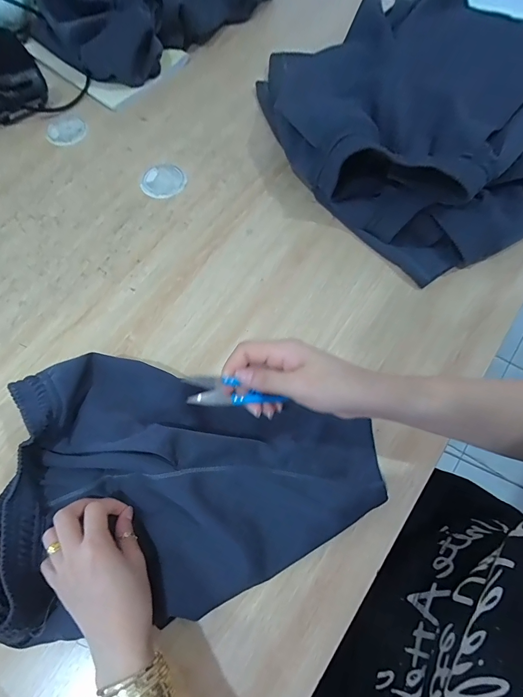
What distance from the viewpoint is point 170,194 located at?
55.8 centimetres

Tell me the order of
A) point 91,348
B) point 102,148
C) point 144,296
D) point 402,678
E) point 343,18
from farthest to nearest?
point 343,18 > point 102,148 > point 144,296 > point 91,348 > point 402,678

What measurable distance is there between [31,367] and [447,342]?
493 millimetres

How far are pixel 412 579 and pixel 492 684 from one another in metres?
0.17

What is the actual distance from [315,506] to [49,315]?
38.9cm

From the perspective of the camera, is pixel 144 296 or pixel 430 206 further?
pixel 430 206

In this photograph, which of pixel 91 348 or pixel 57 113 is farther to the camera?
pixel 57 113

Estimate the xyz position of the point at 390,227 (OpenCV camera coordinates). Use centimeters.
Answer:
(15.8, -14.4, 52.8)

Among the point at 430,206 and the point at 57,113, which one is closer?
the point at 430,206

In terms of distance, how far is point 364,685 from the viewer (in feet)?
0.92

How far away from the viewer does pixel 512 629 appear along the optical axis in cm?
18.6

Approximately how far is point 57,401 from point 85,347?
0.11m

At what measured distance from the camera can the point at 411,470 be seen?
384 mm

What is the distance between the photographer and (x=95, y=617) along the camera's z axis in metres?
0.23

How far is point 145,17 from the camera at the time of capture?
2.134ft

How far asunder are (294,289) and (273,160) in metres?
0.23

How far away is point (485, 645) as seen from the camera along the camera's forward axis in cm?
18.7

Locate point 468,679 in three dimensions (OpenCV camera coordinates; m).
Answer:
(0.109, 0.176, 0.179)

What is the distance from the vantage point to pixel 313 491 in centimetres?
33.9

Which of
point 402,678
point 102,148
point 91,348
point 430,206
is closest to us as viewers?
point 402,678

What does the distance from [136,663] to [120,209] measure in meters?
0.54

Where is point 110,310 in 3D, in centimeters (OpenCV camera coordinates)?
(-19.4, -4.3, 45.4)

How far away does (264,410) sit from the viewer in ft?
1.07
